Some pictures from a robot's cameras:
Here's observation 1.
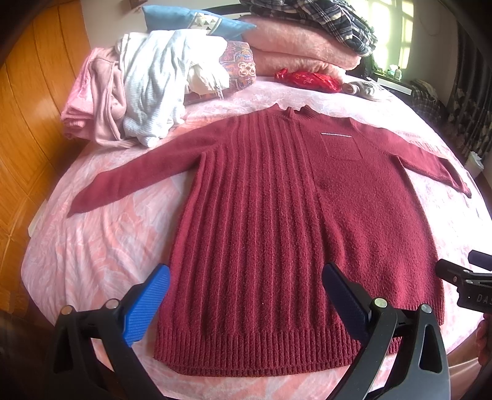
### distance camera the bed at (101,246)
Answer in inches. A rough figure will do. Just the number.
12

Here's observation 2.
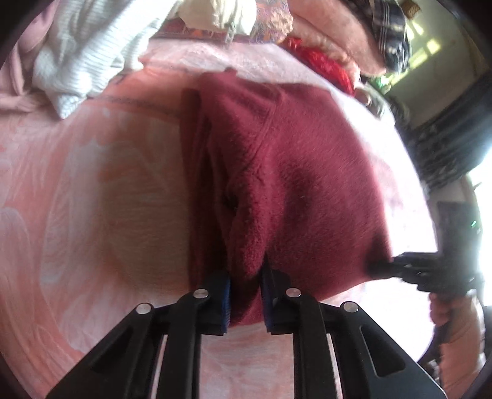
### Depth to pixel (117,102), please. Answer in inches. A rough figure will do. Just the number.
7

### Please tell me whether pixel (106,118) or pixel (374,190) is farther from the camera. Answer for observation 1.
pixel (106,118)

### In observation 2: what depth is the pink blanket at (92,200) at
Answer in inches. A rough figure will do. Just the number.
5

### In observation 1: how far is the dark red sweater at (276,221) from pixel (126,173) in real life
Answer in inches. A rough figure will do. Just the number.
15

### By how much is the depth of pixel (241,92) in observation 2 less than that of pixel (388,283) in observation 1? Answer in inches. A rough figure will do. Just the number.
2

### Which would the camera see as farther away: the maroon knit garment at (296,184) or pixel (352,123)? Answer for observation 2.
pixel (352,123)

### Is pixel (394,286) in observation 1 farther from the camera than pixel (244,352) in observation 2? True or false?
true

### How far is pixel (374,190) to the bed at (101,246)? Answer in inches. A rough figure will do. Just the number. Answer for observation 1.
22

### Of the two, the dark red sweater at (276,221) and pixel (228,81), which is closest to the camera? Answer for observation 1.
dark red sweater at (276,221)

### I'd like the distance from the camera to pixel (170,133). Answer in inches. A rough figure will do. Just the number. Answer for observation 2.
7

